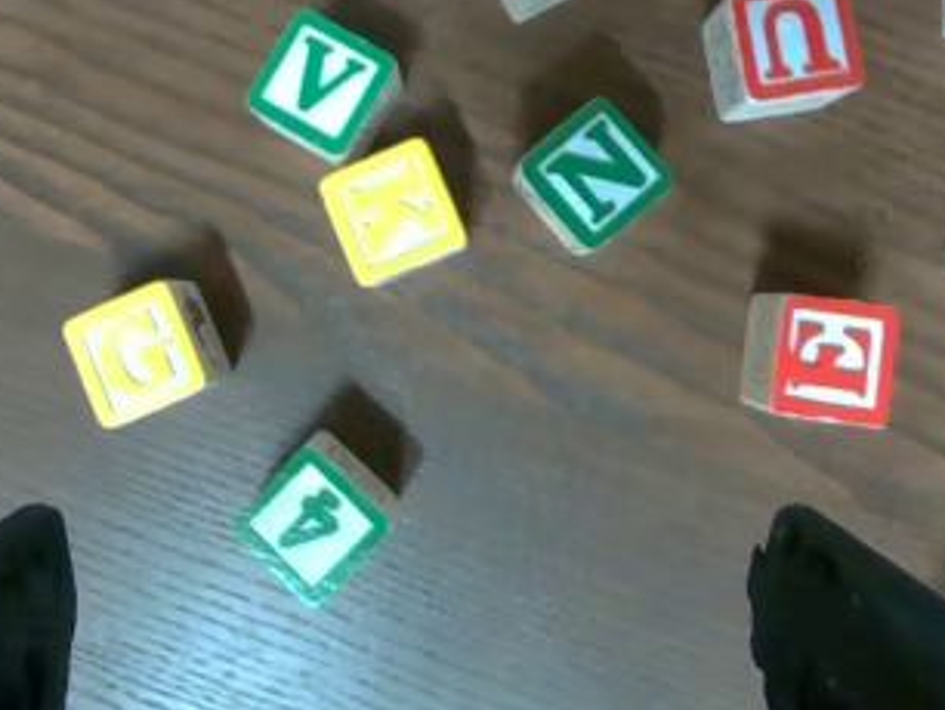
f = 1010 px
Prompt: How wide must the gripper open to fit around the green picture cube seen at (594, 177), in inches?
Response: 1.3 in

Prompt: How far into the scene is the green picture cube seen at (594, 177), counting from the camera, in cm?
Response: 25.5 cm

